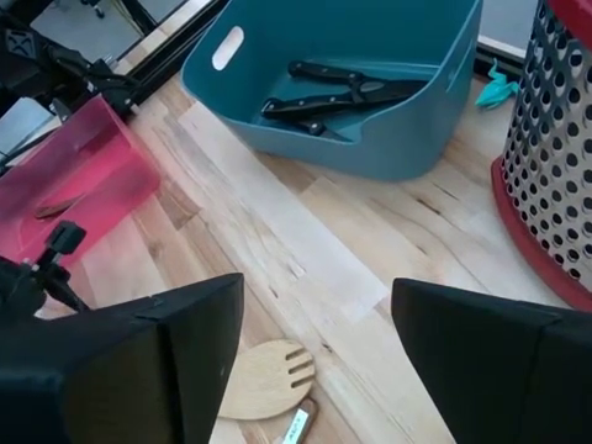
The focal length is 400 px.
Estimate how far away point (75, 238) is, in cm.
41.8
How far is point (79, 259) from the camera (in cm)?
53.5
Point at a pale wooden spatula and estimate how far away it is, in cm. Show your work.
Location: (270, 378)
Edge pixels: (260, 419), (282, 339)
Size in pixels = √((282 - 260)² + (419 - 339)²) = 83 px
Actual size ≈ 6.8 cm
Depth = focal length × actual size / size in pixels = 400 × 6.8 / 83 = 32.8 cm
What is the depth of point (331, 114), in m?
0.457
